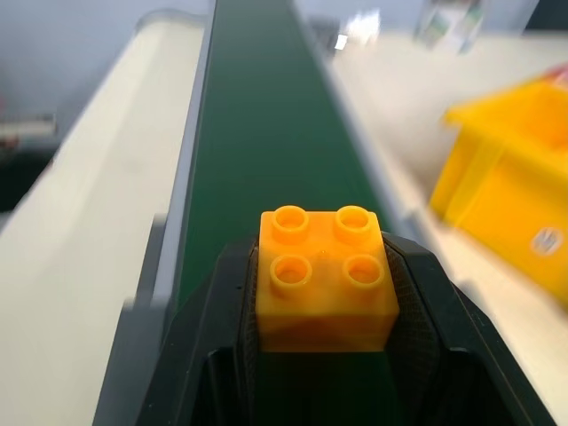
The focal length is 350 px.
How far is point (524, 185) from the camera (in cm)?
18.9
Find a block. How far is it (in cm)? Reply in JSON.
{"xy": [326, 297], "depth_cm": 8.0}
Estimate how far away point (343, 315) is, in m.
0.077
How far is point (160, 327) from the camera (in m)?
0.093
